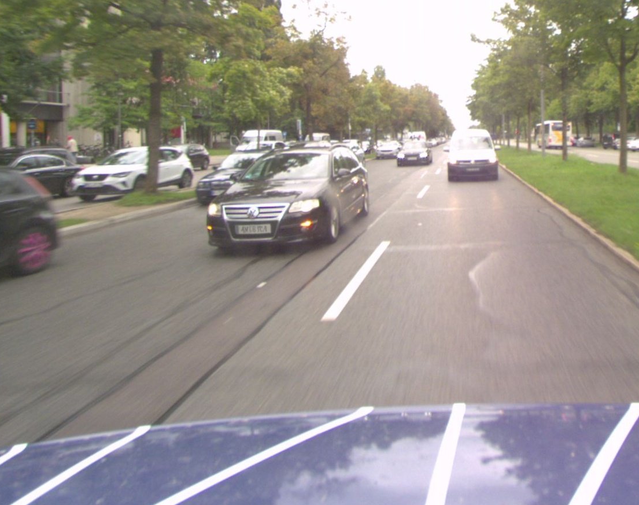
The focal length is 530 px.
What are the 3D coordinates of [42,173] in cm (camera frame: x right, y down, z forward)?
(-793, -258, 1847)

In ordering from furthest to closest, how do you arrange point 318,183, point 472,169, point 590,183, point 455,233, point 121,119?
point 121,119 → point 472,169 → point 590,183 → point 318,183 → point 455,233

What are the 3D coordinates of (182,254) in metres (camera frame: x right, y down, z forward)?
(-1.96, -0.04, 9.16)

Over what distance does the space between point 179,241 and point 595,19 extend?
1073 cm

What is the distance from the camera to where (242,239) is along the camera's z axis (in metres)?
7.54

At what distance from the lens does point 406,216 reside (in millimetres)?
11219

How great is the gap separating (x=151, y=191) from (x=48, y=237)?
7.28 meters

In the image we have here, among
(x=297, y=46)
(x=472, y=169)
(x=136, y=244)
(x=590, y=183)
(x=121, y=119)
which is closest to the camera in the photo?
(x=136, y=244)

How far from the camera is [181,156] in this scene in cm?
1945

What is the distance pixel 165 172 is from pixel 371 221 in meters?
9.74

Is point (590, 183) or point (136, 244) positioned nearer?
point (136, 244)

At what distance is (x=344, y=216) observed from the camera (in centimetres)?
885

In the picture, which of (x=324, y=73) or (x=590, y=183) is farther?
(x=324, y=73)

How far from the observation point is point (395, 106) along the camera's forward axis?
46855mm

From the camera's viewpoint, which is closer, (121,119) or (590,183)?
(590,183)

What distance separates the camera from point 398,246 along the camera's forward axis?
27.0 ft

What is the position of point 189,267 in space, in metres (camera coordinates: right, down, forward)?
(-1.65, 0.14, 8.22)

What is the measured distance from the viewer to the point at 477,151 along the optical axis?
60.3 ft

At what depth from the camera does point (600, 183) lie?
12.5m

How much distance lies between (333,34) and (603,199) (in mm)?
21627

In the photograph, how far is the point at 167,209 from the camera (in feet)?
48.0

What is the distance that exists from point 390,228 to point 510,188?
6.54 meters

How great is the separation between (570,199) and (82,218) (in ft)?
35.4
